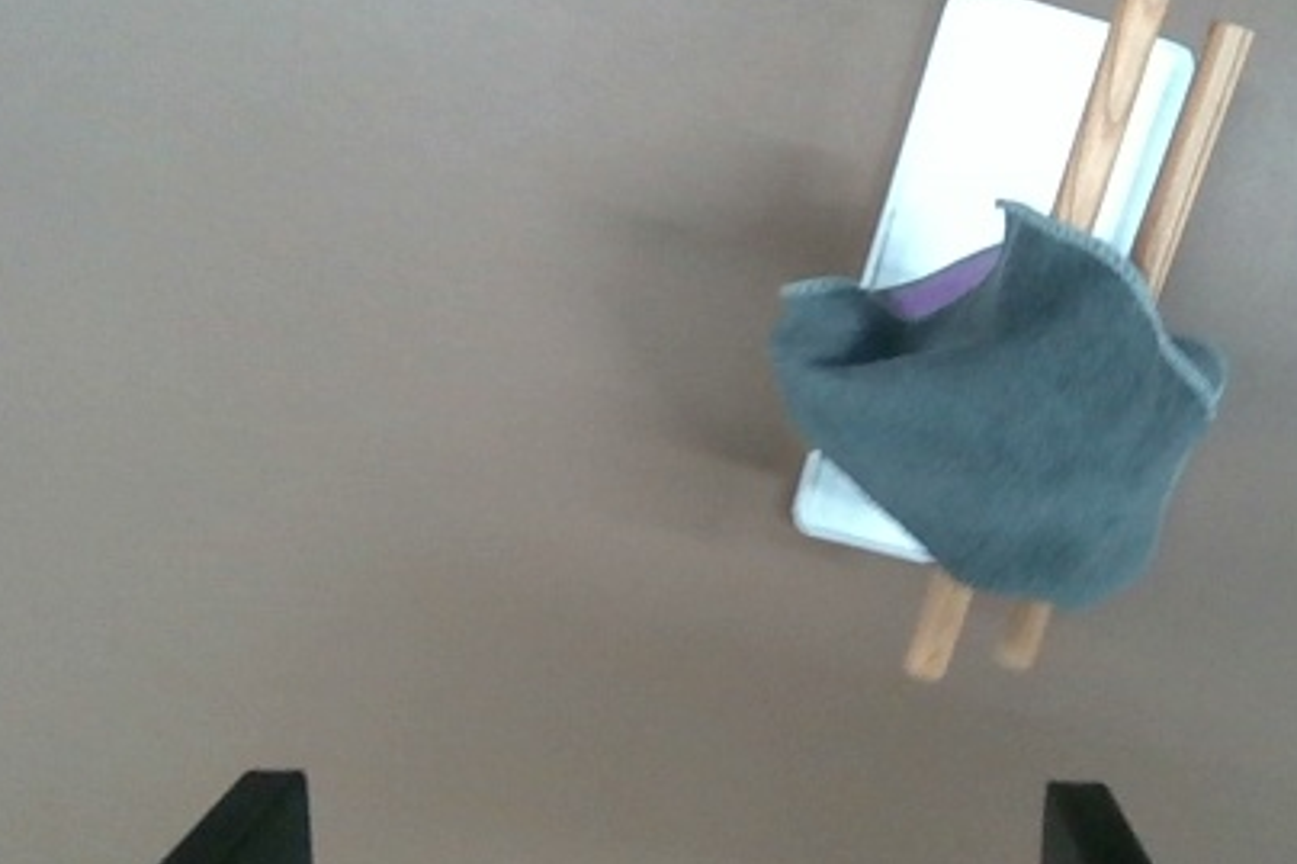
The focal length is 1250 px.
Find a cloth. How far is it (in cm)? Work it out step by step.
Position in the image: (1009, 399)
Opposite edges: (889, 509), (1125, 260)
Size in the image = sqrt((1125 - 889)**2 + (509 - 260)**2) = 343 px
Physical size ~ 11.4 cm
Depth = focal length * physical size / size in the image = 1250 * 11.4 / 343 = 41.5 cm
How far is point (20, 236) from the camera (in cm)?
50.9
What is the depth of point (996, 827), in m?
0.603
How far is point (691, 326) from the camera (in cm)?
53.5
